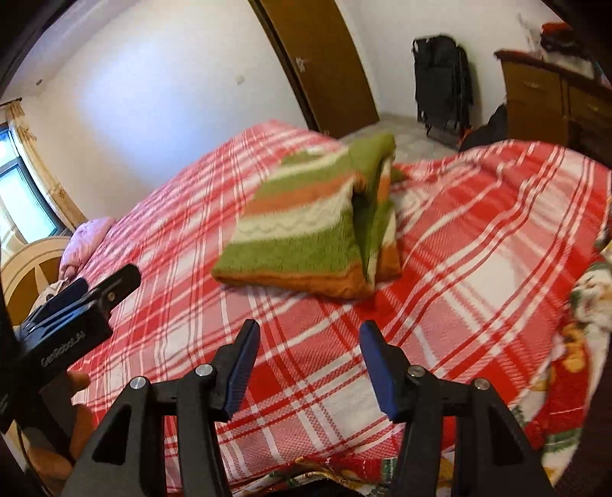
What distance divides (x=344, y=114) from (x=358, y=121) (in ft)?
0.661

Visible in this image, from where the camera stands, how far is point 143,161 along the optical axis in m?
1.784

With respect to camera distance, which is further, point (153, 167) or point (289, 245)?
point (153, 167)

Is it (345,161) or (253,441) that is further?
(345,161)

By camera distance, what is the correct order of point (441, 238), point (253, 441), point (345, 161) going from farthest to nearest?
point (345, 161)
point (441, 238)
point (253, 441)

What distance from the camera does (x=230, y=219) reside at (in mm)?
418

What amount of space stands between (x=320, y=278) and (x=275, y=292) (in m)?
0.062

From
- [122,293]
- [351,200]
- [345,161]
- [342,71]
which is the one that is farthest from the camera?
[342,71]

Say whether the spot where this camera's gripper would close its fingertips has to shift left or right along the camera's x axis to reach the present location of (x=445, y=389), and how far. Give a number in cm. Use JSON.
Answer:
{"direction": "right", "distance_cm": 4.9}

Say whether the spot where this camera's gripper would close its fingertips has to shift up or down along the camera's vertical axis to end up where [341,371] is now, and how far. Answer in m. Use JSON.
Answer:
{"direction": "down", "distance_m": 0.052}

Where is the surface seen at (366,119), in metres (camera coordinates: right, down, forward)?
(0.666, -1.659, 2.280)

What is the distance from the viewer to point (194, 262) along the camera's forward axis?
367mm

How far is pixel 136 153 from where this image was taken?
1.698 metres

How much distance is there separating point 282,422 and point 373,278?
15.2cm

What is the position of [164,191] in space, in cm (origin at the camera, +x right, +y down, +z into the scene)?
(-73.4, -36.4, 99.5)

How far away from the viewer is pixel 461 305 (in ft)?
0.517

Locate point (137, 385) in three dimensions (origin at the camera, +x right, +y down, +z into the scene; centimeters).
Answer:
(-6.4, 4.6, 6.1)

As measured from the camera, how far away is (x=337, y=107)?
2.075 meters

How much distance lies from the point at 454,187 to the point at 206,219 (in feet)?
1.527

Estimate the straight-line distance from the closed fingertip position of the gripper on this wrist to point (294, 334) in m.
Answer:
0.092

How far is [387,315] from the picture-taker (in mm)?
194

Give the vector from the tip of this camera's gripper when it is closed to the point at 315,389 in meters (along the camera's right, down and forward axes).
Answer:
(0.005, 0.067, 0.044)

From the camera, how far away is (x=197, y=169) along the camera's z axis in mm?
978

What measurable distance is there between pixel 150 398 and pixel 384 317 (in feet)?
0.598

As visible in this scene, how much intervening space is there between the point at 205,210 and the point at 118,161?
2235 millimetres

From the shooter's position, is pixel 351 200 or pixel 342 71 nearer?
pixel 351 200

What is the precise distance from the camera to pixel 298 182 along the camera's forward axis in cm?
31.1
